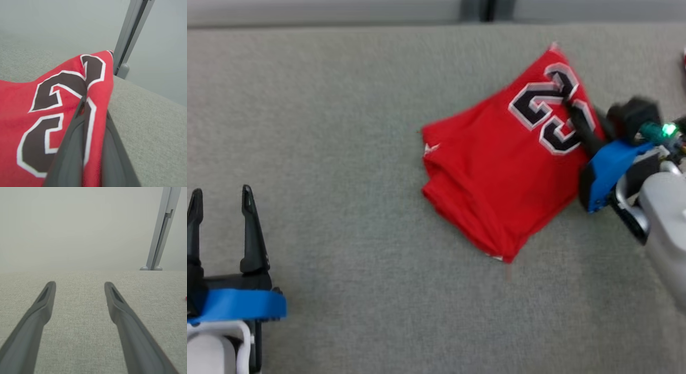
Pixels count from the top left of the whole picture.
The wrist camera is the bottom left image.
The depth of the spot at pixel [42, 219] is twenty-two inches.
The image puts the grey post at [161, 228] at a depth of twenty-three inches.
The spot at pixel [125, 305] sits three inches from the camera.
